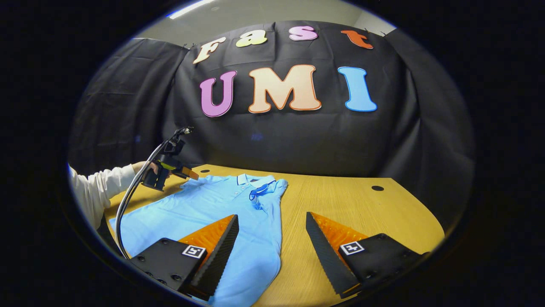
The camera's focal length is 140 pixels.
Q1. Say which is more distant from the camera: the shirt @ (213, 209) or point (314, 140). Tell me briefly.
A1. Of the two, the shirt @ (213, 209) and point (314, 140), the farther is point (314, 140).

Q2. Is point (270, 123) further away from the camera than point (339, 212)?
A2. yes

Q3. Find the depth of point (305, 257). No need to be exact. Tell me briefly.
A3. Point (305, 257) appears at a camera distance of 0.17 meters.

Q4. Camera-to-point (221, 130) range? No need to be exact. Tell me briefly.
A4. Looking through the camera, point (221, 130) is about 0.75 meters away.

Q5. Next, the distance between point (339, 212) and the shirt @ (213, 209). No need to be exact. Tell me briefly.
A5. The distance of point (339, 212) from the shirt @ (213, 209) is about 0.35 meters.

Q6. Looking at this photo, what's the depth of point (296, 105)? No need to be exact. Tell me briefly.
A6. Point (296, 105) has a depth from the camera of 0.61 meters.

